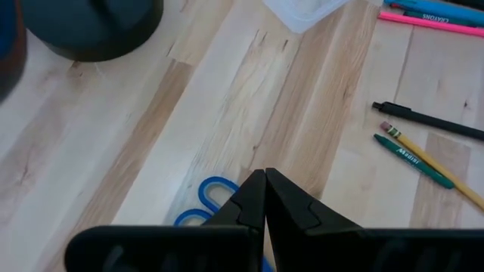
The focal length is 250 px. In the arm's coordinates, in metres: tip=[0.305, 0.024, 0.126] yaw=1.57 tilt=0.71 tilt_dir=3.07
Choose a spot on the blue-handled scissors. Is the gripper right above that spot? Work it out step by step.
Blue-handled scissors: pixel (214, 194)
Where the gripper would land: (246, 207)
Gap right in the image ~ -0.031 m
Gap up in the image ~ 0.012 m
Image right, in the arm's axes = (cos(yaw), sin(yaw)) = (cos(1.57), sin(1.57)) = (0.001, 1.000)
Image up, in the arm's axes = (-sin(yaw), cos(yaw)) = (-1.000, 0.001)
Move = gap right * image right + gap up * image up = -0.031 * (0.001, 1.000) + 0.012 * (-1.000, 0.001) = (-0.012, -0.031) m
New position = tip + move = (0.305, 0.024) + (-0.012, -0.031) = (0.293, -0.007) m
Length of the move = sqrt((-0.012)**2 + (-0.031)**2) = 0.033 m
Lined up (within 0.02 m)? 0.033 >= 0.02, so no
